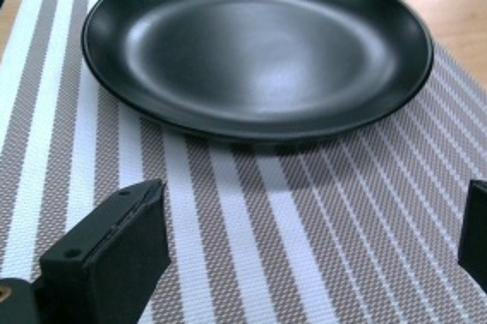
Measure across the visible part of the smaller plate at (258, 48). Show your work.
Actual span: about 19.3 cm
Opposite edges: (84, 57), (432, 57)
Span in the image = 432 - 84 = 348 px
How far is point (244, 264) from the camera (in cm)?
15.5
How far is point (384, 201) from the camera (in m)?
0.18
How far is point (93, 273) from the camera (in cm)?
6.4
